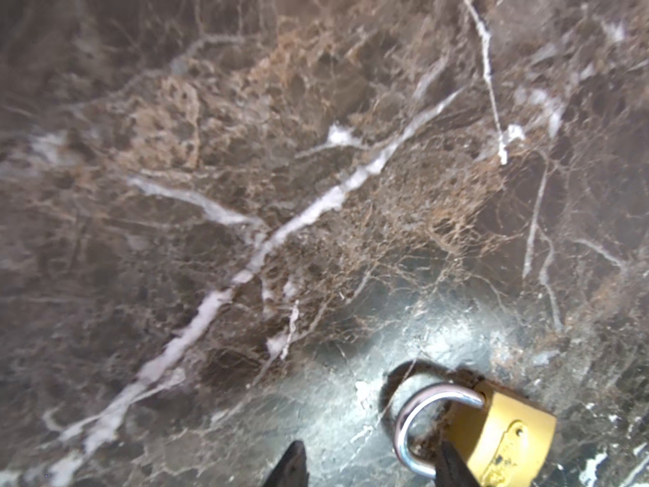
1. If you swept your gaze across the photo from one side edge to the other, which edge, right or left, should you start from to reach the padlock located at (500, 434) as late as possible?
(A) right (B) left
B
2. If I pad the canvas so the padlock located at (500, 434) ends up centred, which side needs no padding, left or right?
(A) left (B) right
A
